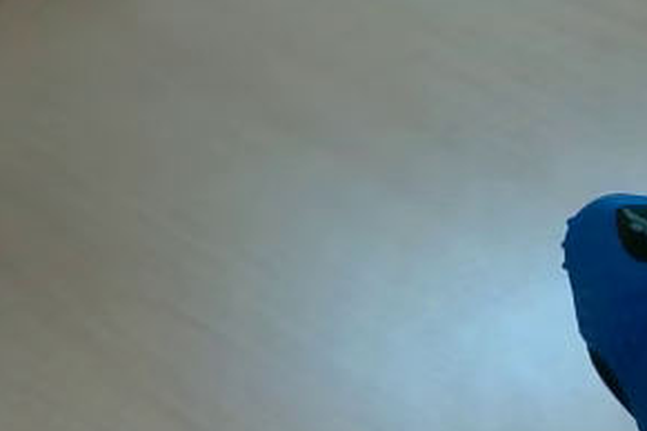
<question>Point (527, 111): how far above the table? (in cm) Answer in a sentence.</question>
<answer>Its height is 0.0 centimeters.</answer>
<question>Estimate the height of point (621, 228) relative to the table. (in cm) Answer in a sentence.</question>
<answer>It's 19.4 centimeters up.</answer>
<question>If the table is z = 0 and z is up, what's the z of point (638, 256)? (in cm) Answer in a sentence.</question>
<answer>It's 19.6 centimeters up.</answer>
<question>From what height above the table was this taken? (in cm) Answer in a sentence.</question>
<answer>The camera is at 27.8 centimeters.</answer>
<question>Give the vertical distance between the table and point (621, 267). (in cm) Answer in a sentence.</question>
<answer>It's 19.3 centimeters up.</answer>
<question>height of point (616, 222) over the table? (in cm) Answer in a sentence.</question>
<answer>It's 19.2 centimeters up.</answer>
